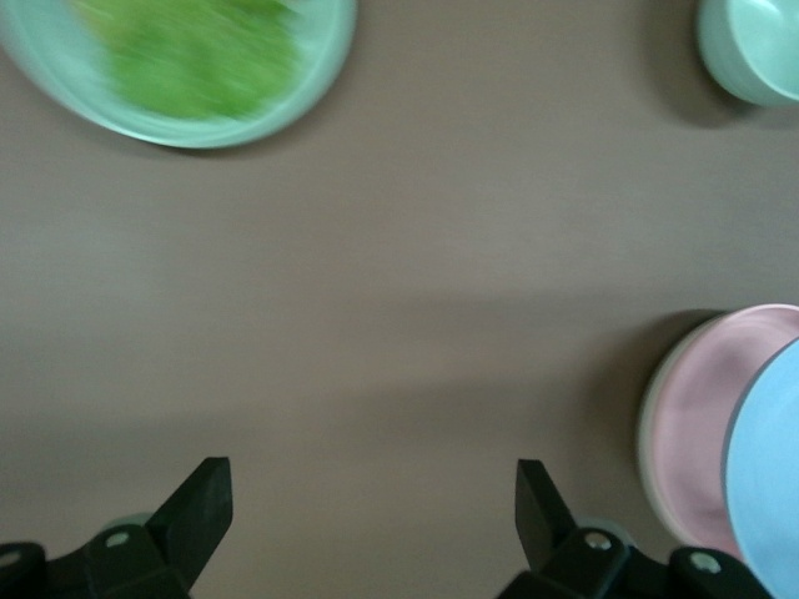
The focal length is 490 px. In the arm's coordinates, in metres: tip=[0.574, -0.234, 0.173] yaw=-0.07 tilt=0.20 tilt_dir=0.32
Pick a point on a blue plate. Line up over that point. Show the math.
Blue plate: at (772, 530)
Going straight down, the gripper lands at: (343, 393)
Offset right in the picture ~ 0.196 m
Offset up in the picture ~ -0.051 m
Picture right, in the arm's axes = (cos(yaw), sin(yaw)) = (cos(-0.07), sin(-0.07)) = (0.998, -0.070)
Picture up, in the arm's axes = (-sin(yaw), cos(yaw)) = (0.070, 0.998)
Move = offset right * picture right + offset up * picture up = 0.196 * (0.998, -0.070) + (-0.051) * (0.070, 0.998) = (0.192, -0.065) m
Goal = tip + move = (0.574, -0.234) + (0.192, -0.065) = (0.766, -0.299) m
Distance to move = sqrt(0.192**2 + (-0.065)**2) = 0.203 m
Lined up before moving (within 0.02 m)? 0.203 >= 0.02, so no
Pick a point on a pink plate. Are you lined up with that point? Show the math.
Pink plate: at (697, 387)
Going straight down, the gripper lands at: (343, 393)
Offset right in the picture ~ 0.262 m
Offset up in the picture ~ -0.007 m
Picture right, in the arm's axes = (cos(yaw), sin(yaw)) = (cos(-0.07), sin(-0.07)) = (0.998, -0.070)
Picture up, in the arm's axes = (-sin(yaw), cos(yaw)) = (0.070, 0.998)
Move = offset right * picture right + offset up * picture up = 0.262 * (0.998, -0.070) + (-0.007) * (0.070, 0.998) = (0.261, -0.025) m
Goal = tip + move = (0.574, -0.234) + (0.261, -0.025) = (0.835, -0.259) m
Distance to move = sqrt(0.261**2 + (-0.025)**2) = 0.262 m
Lined up (within 0.02 m)? 0.262 >= 0.02, so no
